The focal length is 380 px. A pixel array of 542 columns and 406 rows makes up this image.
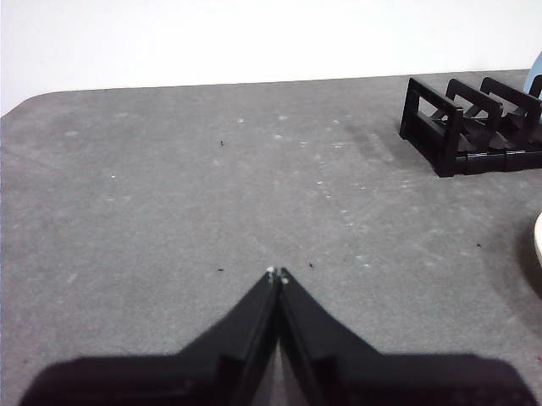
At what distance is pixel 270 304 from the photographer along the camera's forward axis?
0.105m

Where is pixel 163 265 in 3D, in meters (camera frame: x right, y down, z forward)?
(-0.091, 0.050, 0.309)

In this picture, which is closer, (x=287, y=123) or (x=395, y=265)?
(x=395, y=265)

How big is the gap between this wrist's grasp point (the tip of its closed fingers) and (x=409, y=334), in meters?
0.159

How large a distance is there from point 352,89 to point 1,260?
583 mm

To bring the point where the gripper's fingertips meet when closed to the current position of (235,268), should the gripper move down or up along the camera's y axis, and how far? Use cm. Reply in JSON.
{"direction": "down", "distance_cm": 2.5}

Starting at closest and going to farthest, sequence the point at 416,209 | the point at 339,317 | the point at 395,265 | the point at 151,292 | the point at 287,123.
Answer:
the point at 339,317 < the point at 151,292 < the point at 395,265 < the point at 416,209 < the point at 287,123

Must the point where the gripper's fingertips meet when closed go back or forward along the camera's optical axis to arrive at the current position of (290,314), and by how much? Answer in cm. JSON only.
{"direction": "back", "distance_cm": 3.6}

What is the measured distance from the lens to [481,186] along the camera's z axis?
1.335ft

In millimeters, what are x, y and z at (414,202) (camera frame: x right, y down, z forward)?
(137, -1, 383)

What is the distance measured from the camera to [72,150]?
0.490 meters

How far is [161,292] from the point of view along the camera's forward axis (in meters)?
0.285

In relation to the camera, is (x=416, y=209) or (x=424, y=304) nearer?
(x=424, y=304)

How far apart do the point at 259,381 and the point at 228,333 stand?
0.64 inches

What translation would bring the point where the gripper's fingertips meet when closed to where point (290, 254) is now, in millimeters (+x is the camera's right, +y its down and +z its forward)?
(11, 15, 186)

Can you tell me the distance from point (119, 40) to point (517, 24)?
75.6cm

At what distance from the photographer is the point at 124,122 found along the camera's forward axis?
0.569 m

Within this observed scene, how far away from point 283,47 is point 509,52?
0.472 meters

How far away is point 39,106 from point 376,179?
55.8 centimetres

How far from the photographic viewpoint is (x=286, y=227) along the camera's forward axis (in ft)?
1.146

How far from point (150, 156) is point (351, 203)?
254mm

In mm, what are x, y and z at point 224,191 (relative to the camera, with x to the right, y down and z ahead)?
(-55, -13, 402)

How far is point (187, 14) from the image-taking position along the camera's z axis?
2.178 ft

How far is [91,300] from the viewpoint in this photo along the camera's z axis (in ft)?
0.914

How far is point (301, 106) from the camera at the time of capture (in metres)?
0.623

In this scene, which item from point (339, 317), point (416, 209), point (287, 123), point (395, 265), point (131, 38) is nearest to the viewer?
point (339, 317)

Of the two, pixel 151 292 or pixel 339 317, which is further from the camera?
pixel 151 292
